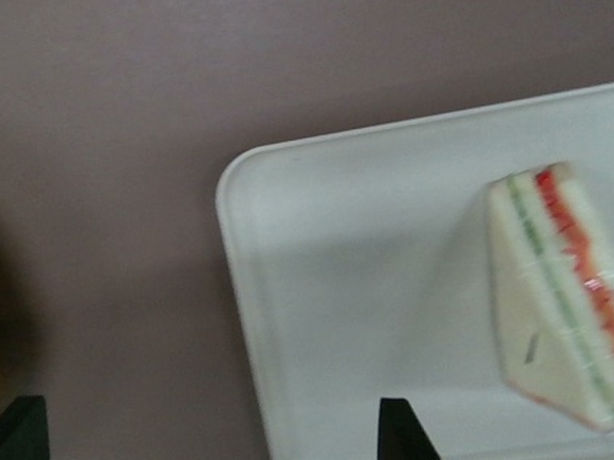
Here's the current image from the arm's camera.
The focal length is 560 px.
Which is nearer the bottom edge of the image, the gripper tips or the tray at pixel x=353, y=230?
the gripper tips
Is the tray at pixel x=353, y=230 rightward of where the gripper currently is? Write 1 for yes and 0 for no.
1
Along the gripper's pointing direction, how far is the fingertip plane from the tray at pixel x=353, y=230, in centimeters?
20.1 centimeters
